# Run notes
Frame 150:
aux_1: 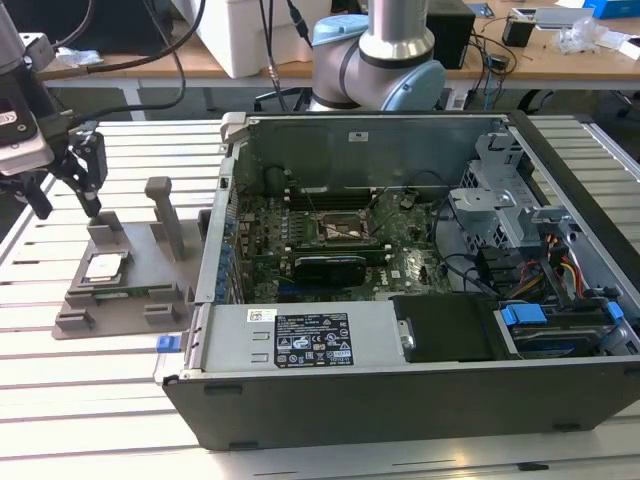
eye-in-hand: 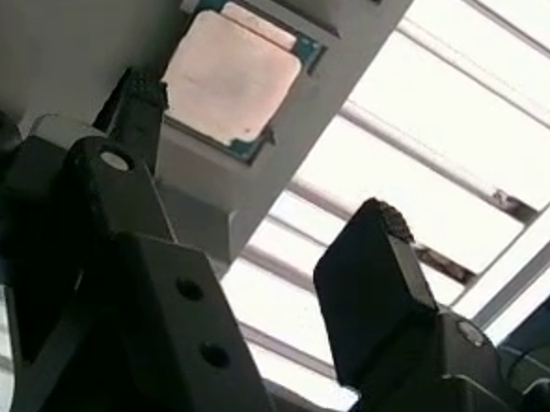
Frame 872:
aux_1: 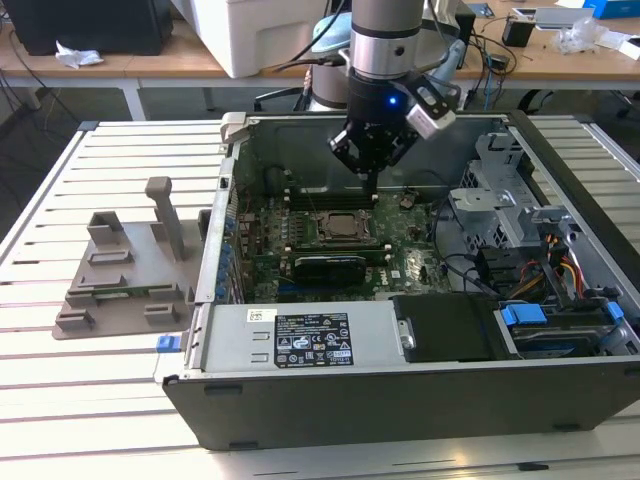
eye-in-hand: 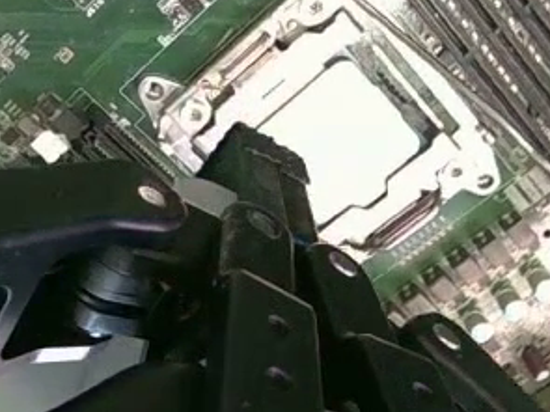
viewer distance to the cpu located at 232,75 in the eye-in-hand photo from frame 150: 10 in
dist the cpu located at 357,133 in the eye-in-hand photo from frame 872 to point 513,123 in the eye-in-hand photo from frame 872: 2 in
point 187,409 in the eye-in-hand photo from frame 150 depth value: 3 in
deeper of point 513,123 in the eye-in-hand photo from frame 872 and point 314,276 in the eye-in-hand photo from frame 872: point 513,123 in the eye-in-hand photo from frame 872
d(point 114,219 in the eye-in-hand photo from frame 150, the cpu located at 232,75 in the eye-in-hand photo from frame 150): 7 in
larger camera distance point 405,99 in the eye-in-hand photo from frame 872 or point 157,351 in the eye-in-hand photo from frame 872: point 405,99 in the eye-in-hand photo from frame 872
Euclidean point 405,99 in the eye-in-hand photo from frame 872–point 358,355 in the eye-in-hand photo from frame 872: 5 in
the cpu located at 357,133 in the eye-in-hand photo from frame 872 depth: 9 in
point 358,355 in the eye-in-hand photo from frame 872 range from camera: 4 in
